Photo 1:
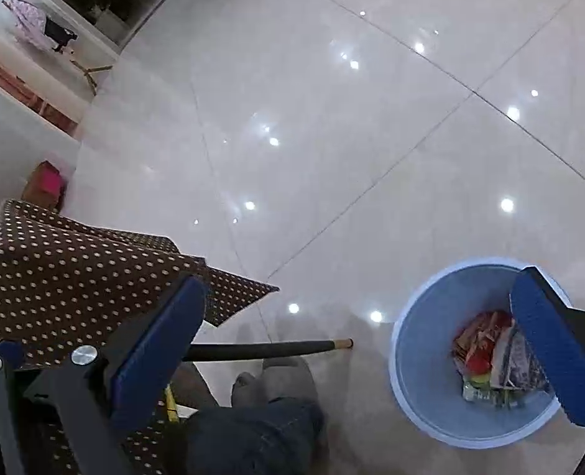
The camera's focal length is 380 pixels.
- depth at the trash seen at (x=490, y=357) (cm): 53.0
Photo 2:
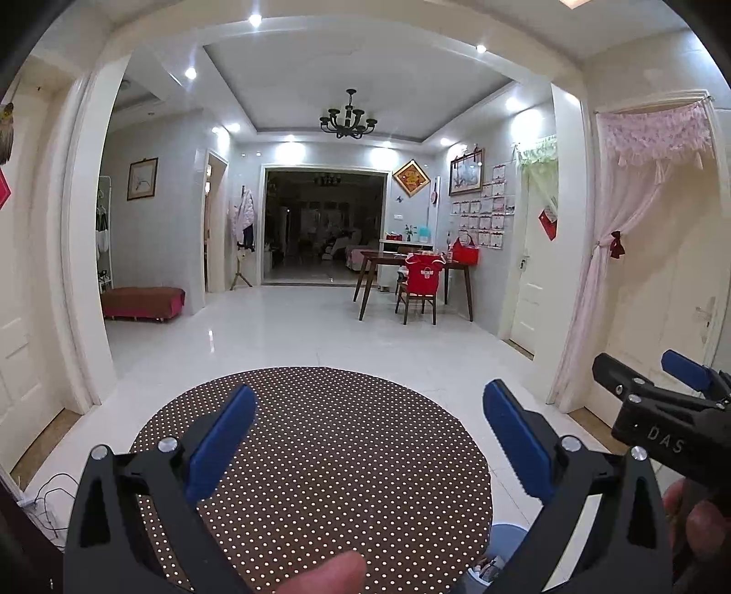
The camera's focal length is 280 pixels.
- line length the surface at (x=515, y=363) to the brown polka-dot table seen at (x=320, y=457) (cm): 240.2
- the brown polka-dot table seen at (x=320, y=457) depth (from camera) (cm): 36.9
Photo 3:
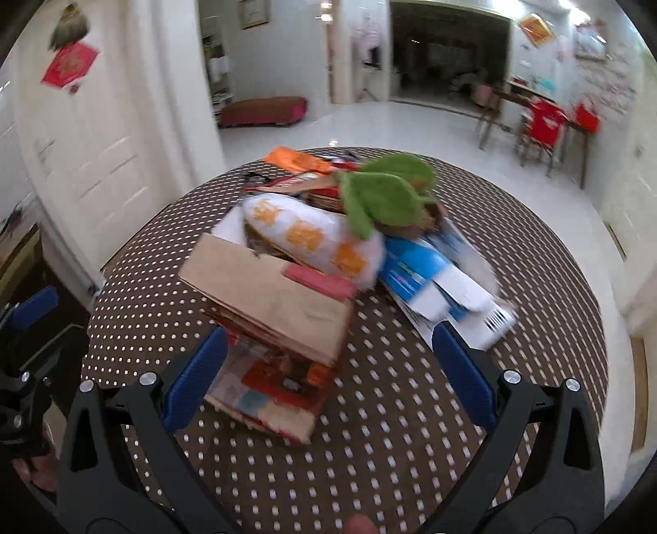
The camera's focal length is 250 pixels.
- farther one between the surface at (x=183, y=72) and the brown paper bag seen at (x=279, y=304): surface at (x=183, y=72)
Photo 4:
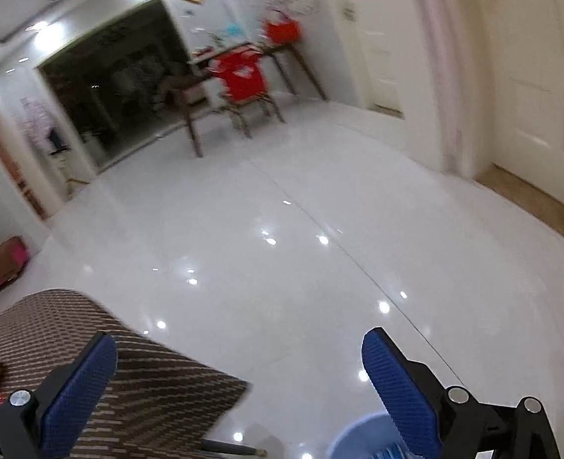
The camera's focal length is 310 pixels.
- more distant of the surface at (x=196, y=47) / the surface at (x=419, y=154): surface at (x=196, y=47)
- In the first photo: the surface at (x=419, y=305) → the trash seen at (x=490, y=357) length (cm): 18.7
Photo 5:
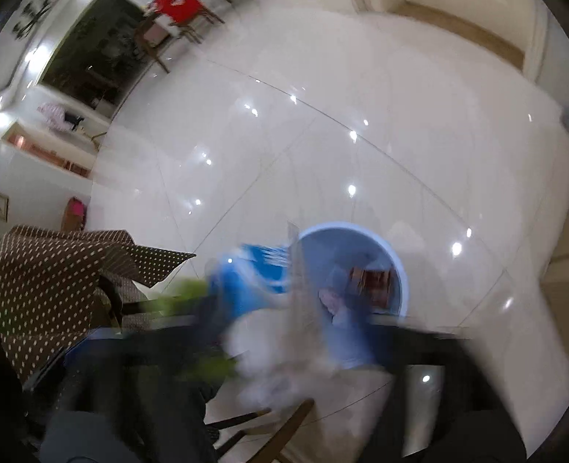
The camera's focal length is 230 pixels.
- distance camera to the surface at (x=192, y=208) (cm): 97.0
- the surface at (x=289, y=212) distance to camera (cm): 72.4
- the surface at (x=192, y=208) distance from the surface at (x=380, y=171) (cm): 78.8
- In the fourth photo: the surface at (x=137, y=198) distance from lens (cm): 255.1
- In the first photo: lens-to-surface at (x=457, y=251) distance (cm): 71.8
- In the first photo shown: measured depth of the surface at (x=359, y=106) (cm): 103.4
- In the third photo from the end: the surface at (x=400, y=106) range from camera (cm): 355.5
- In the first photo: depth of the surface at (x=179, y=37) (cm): 247.2
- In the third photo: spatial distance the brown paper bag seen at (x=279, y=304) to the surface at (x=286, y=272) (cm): 1.8
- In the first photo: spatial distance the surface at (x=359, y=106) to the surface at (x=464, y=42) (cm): 35.3
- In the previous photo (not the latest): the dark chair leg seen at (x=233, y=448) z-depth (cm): 60.9
